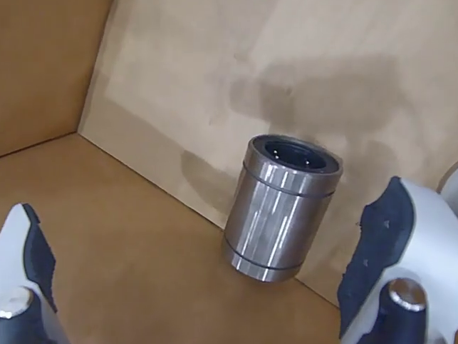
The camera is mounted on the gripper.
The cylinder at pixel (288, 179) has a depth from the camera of 6.0 in.
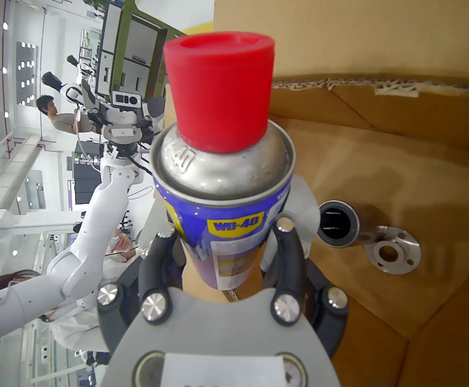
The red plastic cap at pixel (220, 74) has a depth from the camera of 1.8 in.
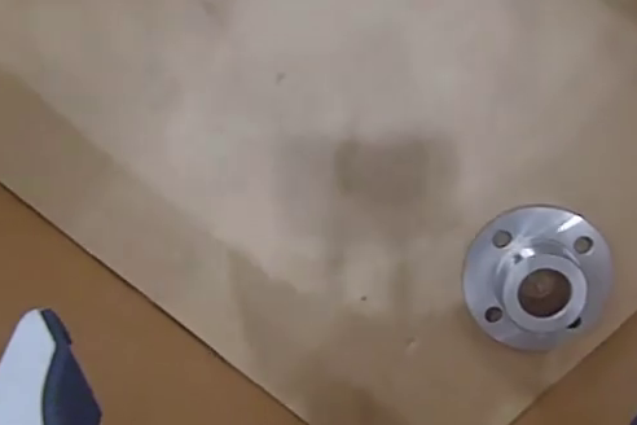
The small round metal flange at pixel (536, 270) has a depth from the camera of 9.2 in.
